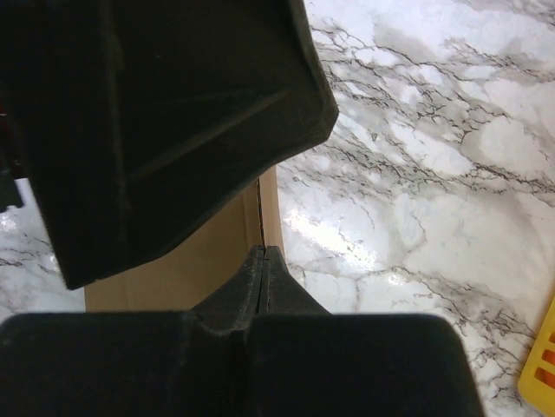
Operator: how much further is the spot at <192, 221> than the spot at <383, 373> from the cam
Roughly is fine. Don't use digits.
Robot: Five centimetres
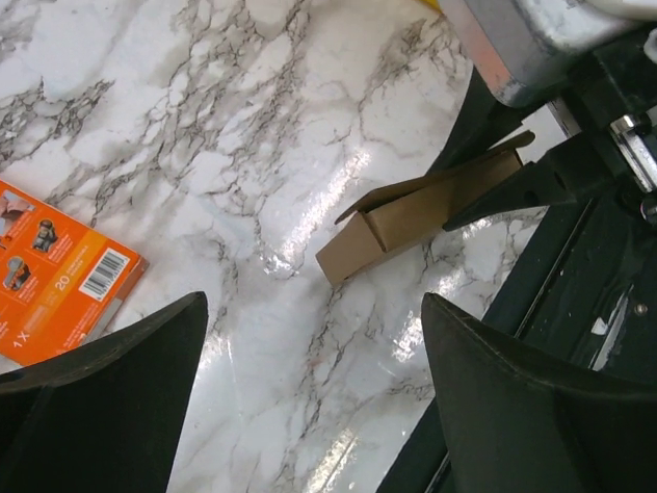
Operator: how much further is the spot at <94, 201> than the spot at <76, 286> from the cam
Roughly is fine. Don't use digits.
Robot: Four centimetres
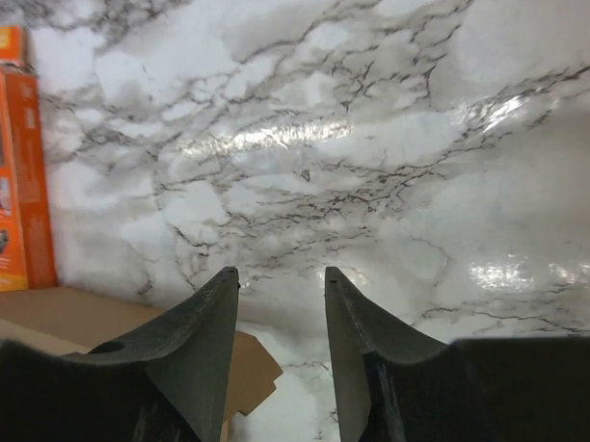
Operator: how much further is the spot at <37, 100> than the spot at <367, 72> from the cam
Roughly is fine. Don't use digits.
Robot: Six centimetres
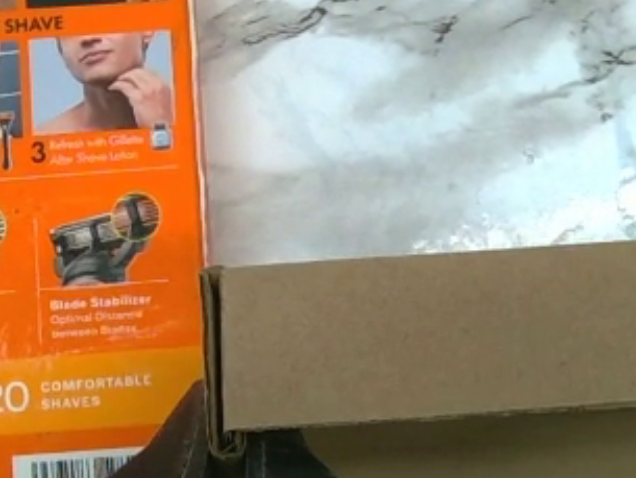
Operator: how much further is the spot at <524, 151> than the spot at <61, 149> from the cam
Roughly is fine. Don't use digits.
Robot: Three centimetres
